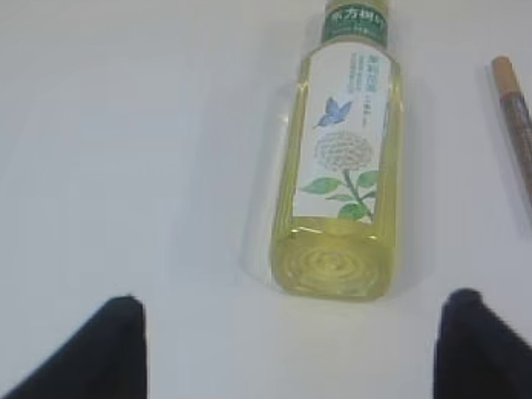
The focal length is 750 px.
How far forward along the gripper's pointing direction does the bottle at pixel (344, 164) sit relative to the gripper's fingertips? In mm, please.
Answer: 234
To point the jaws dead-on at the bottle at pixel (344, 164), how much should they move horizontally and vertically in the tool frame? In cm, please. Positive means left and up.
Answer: (-2.9, -6.5)
